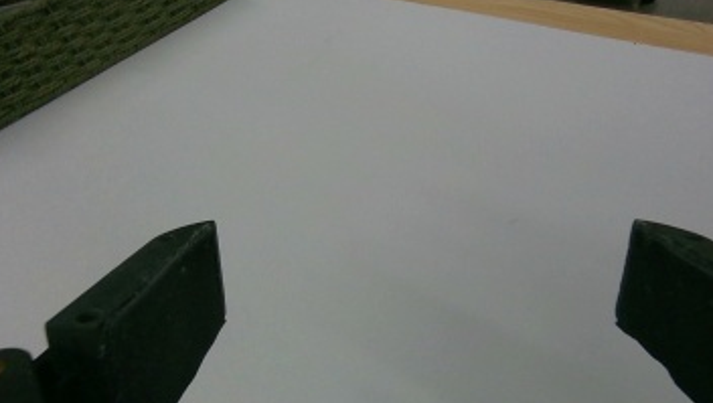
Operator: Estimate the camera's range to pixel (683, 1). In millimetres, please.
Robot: Somewhere near 1507 millimetres.
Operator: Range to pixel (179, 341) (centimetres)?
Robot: Estimated at 7.5 centimetres.
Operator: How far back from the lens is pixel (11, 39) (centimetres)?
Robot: It's 37.2 centimetres away.
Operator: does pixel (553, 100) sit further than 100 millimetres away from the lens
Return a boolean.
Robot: true
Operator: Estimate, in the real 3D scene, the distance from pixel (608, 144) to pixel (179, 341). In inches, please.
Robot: approx 11.0 inches
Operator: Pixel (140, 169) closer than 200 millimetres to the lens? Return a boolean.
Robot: false
